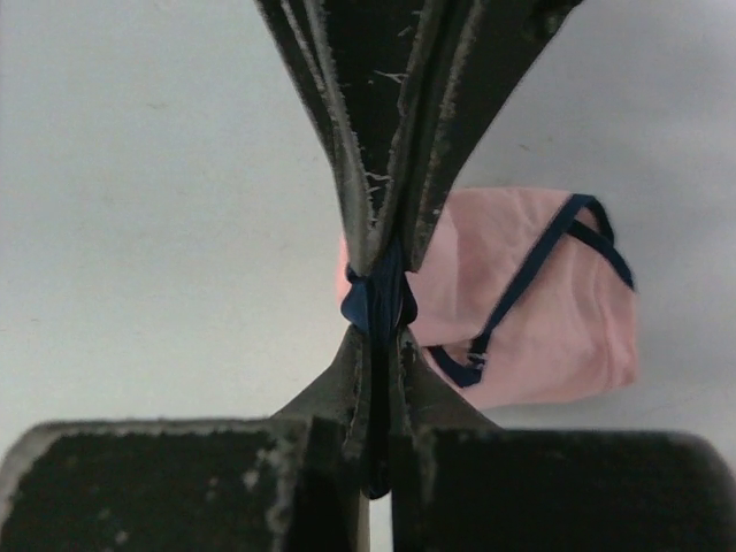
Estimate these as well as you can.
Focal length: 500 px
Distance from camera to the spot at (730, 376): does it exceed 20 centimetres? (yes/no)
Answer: Yes
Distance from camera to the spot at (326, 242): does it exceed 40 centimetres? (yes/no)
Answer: No
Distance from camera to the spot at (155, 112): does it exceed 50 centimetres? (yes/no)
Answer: No
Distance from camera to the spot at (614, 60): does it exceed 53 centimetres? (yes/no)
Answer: No
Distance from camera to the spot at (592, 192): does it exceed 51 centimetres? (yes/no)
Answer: No
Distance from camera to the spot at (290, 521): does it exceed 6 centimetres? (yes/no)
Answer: No
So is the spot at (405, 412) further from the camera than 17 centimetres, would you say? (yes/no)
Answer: No
